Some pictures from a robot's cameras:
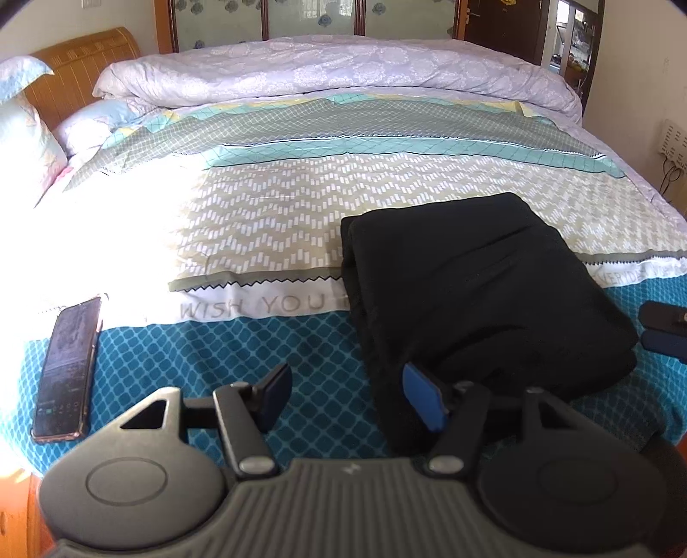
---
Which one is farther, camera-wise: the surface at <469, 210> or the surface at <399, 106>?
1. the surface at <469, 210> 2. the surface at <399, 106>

2. the surface at <399, 106>

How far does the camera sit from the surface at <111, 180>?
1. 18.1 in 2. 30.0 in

1. 18.1 in

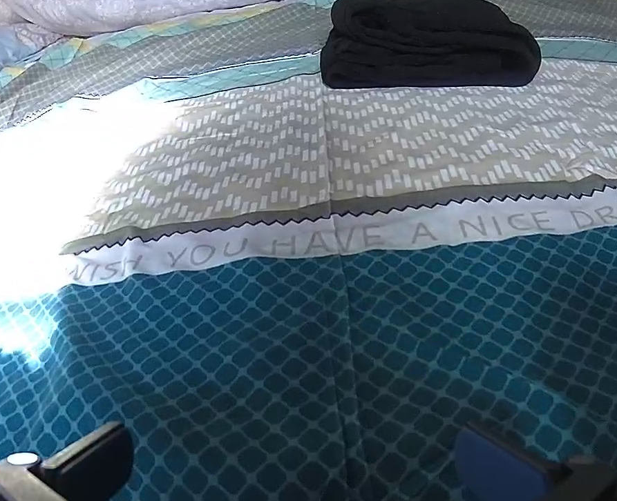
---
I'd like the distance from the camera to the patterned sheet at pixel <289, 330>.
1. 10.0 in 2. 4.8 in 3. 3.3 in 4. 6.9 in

1. 10.0 in

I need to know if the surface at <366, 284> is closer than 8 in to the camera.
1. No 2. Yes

1. No

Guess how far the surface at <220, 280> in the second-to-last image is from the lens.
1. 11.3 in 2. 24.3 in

1. 11.3 in

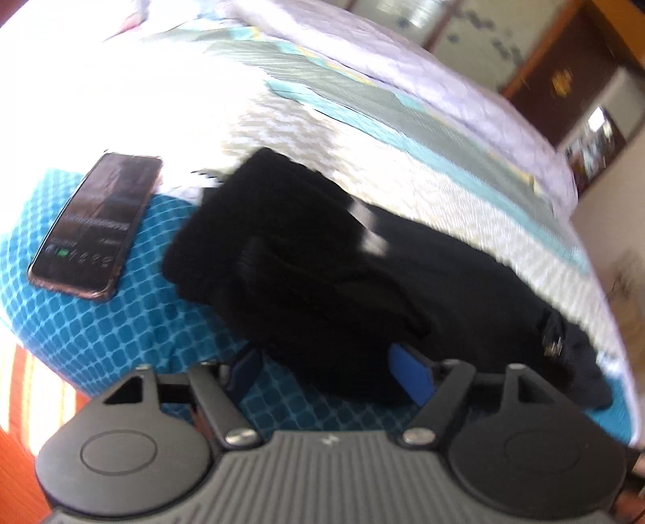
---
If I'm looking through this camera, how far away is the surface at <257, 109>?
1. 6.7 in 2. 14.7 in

2. 14.7 in

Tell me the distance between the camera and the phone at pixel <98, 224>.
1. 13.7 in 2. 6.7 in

2. 6.7 in

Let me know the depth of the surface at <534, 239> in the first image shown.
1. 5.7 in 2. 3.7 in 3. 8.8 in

3. 8.8 in

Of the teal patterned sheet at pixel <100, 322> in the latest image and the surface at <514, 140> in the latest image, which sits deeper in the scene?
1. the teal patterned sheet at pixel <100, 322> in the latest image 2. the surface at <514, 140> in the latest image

2. the surface at <514, 140> in the latest image

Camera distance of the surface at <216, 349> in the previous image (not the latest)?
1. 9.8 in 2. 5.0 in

1. 9.8 in

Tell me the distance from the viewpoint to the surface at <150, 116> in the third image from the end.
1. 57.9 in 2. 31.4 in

2. 31.4 in

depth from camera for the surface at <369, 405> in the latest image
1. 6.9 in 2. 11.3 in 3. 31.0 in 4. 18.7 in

1. 6.9 in

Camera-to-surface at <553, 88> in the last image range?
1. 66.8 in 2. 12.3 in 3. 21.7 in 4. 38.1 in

1. 66.8 in

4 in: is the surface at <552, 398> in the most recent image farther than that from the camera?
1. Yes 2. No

2. No

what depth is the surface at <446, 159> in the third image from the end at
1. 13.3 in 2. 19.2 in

2. 19.2 in

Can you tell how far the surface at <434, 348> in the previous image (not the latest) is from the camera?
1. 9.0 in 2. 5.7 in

1. 9.0 in

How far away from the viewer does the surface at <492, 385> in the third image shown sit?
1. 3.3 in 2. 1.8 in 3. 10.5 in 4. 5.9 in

1. 3.3 in

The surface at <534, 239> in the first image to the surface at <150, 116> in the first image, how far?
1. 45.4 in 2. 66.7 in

1. 45.4 in

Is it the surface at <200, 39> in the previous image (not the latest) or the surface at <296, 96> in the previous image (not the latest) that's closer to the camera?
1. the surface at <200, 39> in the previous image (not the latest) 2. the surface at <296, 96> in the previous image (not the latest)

2. the surface at <296, 96> in the previous image (not the latest)

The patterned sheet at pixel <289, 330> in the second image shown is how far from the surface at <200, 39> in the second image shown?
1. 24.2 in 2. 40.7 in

1. 24.2 in

